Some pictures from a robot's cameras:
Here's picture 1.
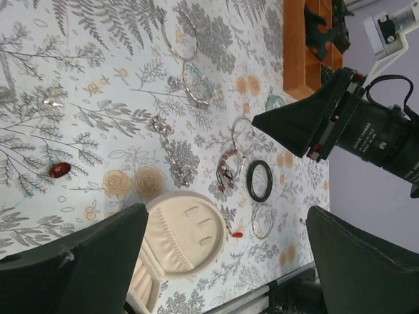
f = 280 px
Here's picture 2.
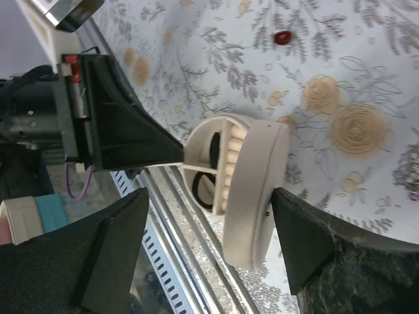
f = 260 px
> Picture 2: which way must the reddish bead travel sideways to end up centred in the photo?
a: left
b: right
a
